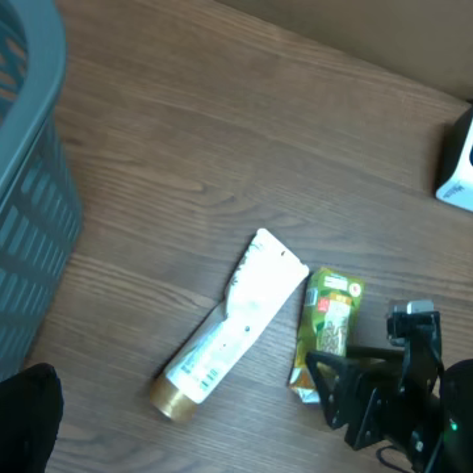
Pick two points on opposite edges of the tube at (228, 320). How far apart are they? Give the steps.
Actual size ≈ 20.6 cm
Endpoints: (159, 408), (285, 249)
Size in pixels = √((285 - 159)² + (408 - 249)²) = 203 px
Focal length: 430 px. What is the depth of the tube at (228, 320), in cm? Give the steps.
Depth = focal length × actual size / size in pixels = 430 × 20.6 / 203 = 43.6 cm
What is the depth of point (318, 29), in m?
0.568
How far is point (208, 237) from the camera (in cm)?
48.9
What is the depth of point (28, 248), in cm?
30.5
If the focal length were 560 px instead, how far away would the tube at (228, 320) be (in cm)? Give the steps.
Depth = focal length × actual size / size in pixels = 560 × 20.6 / 203 = 56.8 cm
